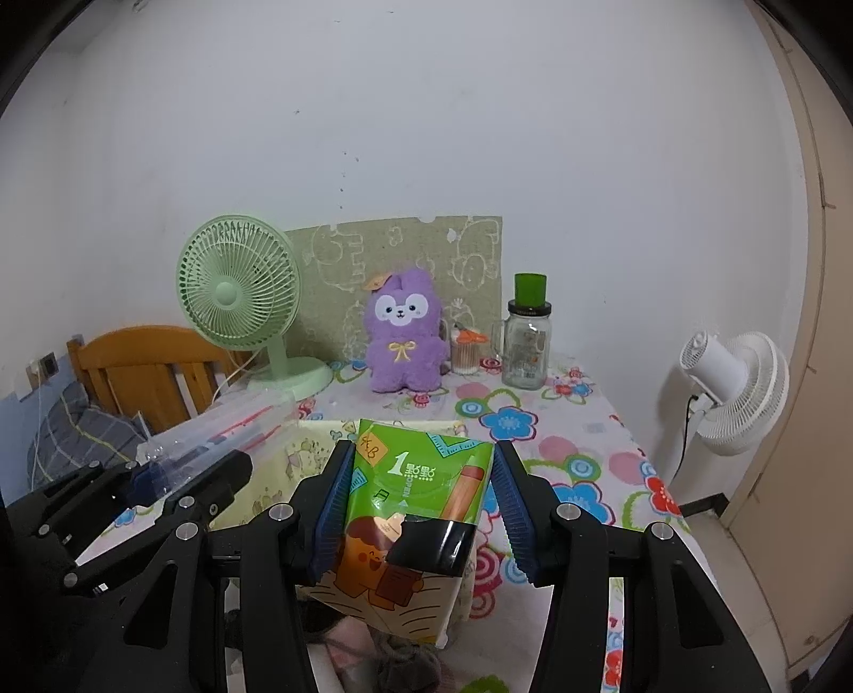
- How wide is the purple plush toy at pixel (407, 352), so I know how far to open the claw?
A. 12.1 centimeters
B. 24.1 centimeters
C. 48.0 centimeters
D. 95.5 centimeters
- A.
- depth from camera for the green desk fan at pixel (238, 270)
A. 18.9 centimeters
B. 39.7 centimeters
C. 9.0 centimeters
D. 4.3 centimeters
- B.
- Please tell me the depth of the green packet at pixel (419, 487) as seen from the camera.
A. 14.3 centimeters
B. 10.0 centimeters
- B.
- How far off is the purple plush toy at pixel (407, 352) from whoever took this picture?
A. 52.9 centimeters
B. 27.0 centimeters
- A.
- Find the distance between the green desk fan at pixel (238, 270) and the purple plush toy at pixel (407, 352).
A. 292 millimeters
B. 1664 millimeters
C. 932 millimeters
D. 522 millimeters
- A.
